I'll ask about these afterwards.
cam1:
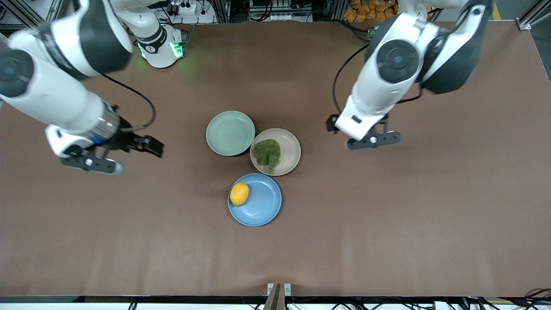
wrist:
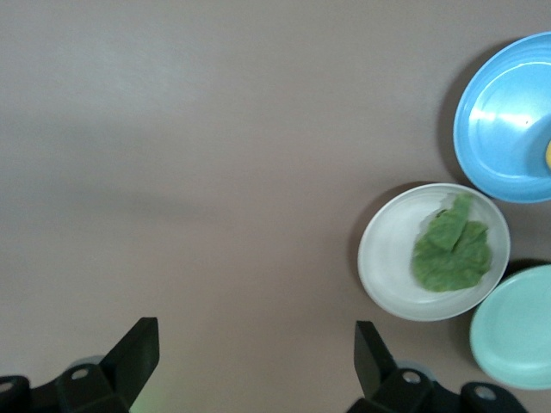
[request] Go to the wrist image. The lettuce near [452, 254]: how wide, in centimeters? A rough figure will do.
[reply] 9 cm
